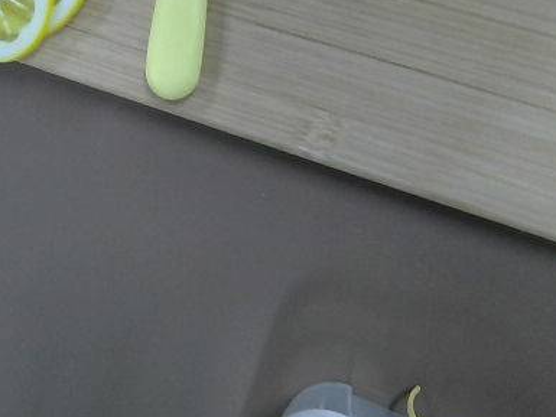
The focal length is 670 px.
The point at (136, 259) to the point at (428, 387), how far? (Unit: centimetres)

About 13.4 centimetres.

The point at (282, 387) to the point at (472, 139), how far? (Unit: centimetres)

About 12.9 centimetres.

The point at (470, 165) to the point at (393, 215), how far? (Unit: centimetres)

About 3.7 centimetres.

